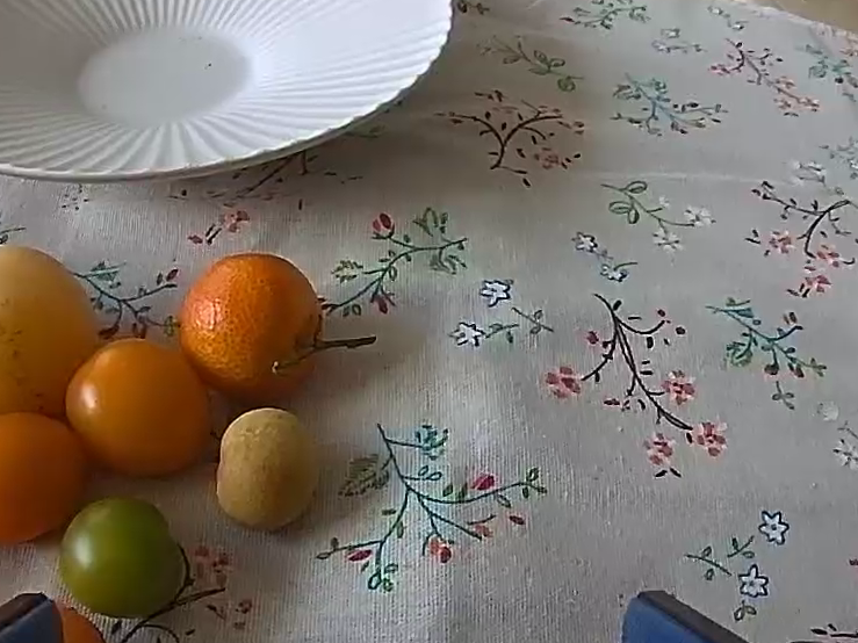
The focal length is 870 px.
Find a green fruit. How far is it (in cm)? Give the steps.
Position in the image: (120, 556)
Edges: (59, 558), (184, 558)
Apparent size = 184 - 59 = 125 px
True size ≈ 2.8 cm
Distance from the camera = focal length * true size / apparent size = 870 * 2.8 / 125 = 19.5 cm
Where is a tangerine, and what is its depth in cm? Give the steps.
Position in the image: (132, 399)
Edges: (65, 407), (208, 407)
Apparent size = 208 - 65 = 143 px
True size ≈ 3.4 cm
Distance from the camera = focal length * true size / apparent size = 870 * 3.4 / 143 = 20.7 cm
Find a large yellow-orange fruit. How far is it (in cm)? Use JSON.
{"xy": [4, 326], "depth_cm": 19.3}
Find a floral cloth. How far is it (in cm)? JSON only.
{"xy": [765, 316], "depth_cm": 24.8}
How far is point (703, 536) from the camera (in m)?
0.202
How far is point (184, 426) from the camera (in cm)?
20.0
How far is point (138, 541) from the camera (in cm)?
18.0
